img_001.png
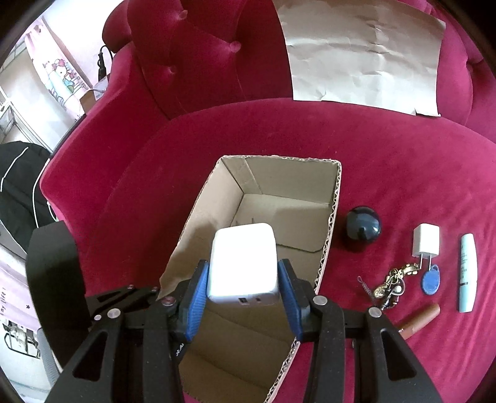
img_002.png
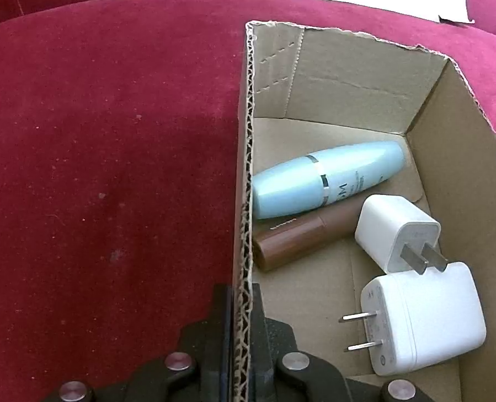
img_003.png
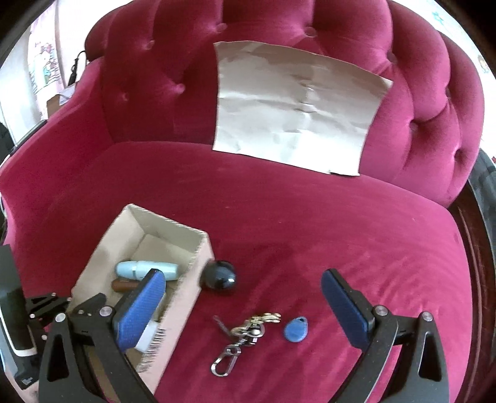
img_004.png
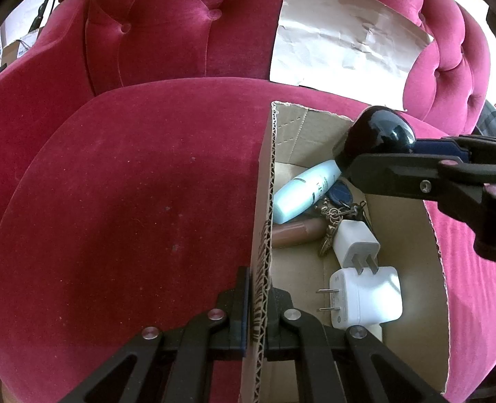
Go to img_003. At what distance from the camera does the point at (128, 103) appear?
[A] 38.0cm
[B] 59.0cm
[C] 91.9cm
A

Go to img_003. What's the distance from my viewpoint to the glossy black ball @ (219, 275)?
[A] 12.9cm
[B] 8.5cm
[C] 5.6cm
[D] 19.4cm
D

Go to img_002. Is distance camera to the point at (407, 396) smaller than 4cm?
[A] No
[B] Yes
A

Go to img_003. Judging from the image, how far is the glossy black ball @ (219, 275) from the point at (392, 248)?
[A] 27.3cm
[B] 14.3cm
A

